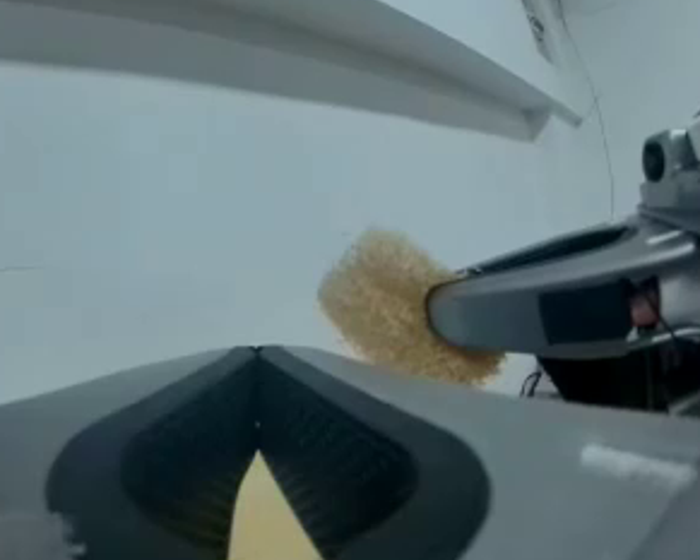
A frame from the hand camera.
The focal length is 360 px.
Question: Can you tell how far pixel (x=475, y=32) is from the camera (cm)?
Answer: about 79.9 centimetres

Question: Is pixel (x=470, y=395) located more distant from the camera compared to pixel (x=544, y=222)? Answer yes or no.
Answer: no

Question: Is distance camera to pixel (x=155, y=121) smaller than 32 centimetres? Answer yes or no.
Answer: no

Question: Estimate how far from the lens pixel (x=535, y=380) is. Answer in cm.
Answer: about 134.6 centimetres

Question: Depth estimate for pixel (x=171, y=104), please. Answer in cm.
Answer: about 43.4 centimetres

Question: Work out how far pixel (x=535, y=380) is from pixel (x=470, y=395). Answer in cm.
Answer: about 145.3 centimetres

